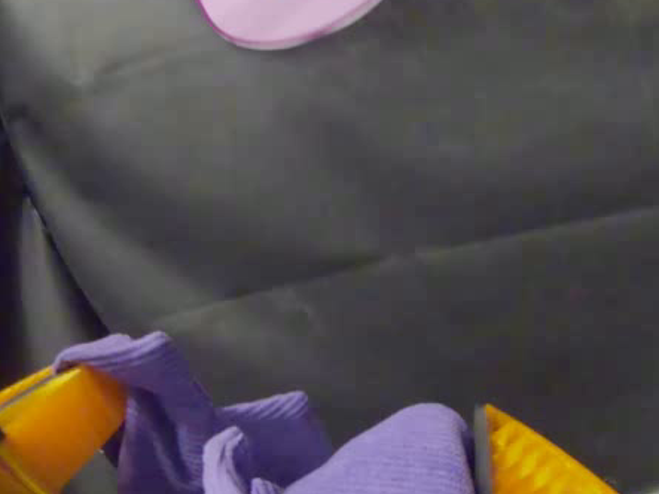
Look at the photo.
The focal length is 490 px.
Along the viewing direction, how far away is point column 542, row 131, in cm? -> Approximately 44 centimetres.
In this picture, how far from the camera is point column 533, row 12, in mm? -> Its depth is about 394 millimetres.
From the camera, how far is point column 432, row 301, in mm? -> That's 534 millimetres.
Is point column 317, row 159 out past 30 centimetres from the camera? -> Yes
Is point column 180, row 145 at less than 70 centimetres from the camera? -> Yes
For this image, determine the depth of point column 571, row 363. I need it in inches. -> It's roughly 21 inches from the lens.
